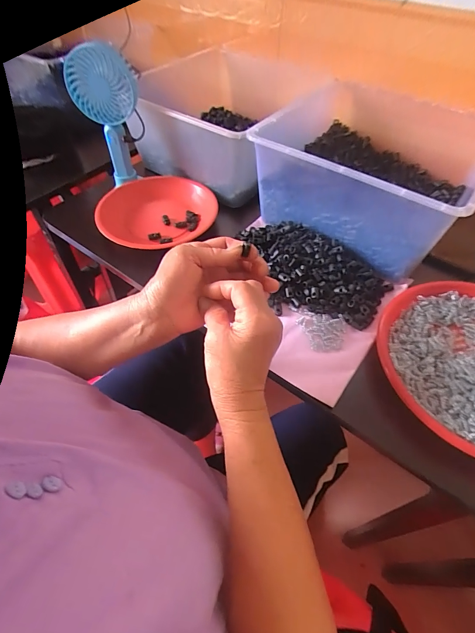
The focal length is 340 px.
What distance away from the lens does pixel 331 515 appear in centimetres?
98.9

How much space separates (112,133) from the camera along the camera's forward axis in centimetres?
53.6

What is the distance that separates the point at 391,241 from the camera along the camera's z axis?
17.47 inches

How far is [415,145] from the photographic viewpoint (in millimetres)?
656

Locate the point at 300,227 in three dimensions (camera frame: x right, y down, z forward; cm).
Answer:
(9.5, -13.4, 50.4)

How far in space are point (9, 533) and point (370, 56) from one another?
77.0 centimetres

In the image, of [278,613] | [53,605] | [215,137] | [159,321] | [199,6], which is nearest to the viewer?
[53,605]

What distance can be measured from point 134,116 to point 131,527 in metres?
0.571

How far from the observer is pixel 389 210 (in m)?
0.410

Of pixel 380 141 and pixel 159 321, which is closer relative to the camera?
pixel 159 321

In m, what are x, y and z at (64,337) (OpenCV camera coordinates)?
(-0.190, 0.023, 0.368)

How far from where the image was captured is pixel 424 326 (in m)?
0.434

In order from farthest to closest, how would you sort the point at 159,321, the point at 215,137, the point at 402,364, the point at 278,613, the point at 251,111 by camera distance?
the point at 251,111 > the point at 215,137 > the point at 402,364 > the point at 159,321 > the point at 278,613

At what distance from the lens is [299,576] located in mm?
256

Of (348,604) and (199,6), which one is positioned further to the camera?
(199,6)

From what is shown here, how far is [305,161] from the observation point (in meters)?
0.435

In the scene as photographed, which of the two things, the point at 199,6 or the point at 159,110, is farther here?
the point at 199,6

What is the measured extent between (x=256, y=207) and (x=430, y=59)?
1.218ft

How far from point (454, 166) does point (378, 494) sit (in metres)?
0.850

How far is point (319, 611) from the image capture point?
0.246m

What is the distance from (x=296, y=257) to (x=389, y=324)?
0.151 meters

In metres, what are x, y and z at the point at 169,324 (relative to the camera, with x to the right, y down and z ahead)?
(-0.069, 0.009, 0.339)

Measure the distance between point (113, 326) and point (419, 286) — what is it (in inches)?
15.60
